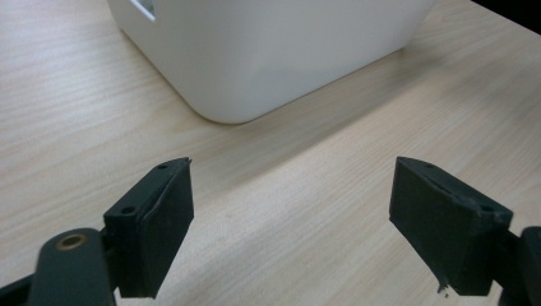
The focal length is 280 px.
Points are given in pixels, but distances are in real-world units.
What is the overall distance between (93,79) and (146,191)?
16.9cm

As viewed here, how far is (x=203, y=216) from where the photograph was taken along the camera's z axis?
151 millimetres

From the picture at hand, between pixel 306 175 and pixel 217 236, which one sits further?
pixel 306 175

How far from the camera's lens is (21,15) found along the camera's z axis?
0.754 ft

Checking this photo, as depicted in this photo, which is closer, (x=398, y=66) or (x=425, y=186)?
(x=425, y=186)

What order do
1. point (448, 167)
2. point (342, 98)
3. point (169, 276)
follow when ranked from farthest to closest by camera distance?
point (342, 98) → point (448, 167) → point (169, 276)

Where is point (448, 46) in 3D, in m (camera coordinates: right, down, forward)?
(0.215, -0.129, 0.332)

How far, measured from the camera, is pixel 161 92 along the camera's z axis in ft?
0.663

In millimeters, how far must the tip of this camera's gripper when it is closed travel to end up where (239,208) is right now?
57

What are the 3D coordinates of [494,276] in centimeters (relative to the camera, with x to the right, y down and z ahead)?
(5.2, 2.9, 6.4)

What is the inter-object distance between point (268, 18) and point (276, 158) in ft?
0.281

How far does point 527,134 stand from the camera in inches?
9.80

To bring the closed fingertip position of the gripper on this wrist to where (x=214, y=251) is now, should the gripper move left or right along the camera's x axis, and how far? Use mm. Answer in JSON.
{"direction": "left", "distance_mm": 38}

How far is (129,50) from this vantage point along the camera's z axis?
0.225 m

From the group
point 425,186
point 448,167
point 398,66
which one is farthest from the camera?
point 398,66

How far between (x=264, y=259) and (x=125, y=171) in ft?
0.306

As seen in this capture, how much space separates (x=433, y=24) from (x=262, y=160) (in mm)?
334

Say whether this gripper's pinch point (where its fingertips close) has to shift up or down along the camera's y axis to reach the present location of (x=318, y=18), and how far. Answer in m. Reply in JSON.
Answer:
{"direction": "up", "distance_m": 0.083}

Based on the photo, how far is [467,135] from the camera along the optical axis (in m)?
0.233

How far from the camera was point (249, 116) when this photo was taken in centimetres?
18.7

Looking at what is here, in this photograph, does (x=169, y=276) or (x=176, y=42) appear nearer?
(x=169, y=276)

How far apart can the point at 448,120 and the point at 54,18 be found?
353 millimetres

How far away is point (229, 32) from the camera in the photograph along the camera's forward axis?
132mm

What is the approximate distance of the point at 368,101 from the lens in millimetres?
238

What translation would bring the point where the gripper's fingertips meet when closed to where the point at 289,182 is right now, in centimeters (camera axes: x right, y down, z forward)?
(0.2, 1.1, 6.0)

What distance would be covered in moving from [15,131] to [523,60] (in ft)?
1.668

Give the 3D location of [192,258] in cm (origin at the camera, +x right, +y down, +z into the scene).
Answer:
(-3.9, 5.2, 13.6)
